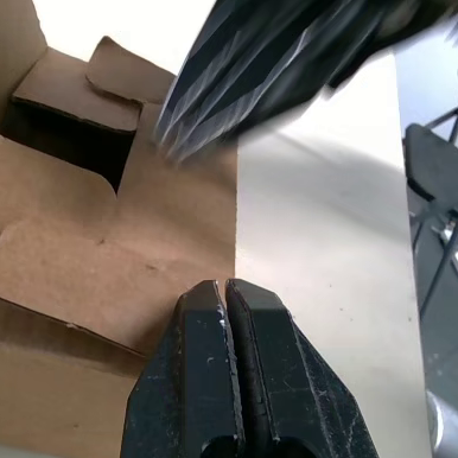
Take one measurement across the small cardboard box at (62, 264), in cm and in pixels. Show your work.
Physical span ≈ 11.3 cm
Edges: (56, 453), (69, 57)
Span in pixels = √((69 - 56)² + (453 - 57)²) = 396 px
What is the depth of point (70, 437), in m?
0.117
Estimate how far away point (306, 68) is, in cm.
9.7
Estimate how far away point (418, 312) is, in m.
0.261
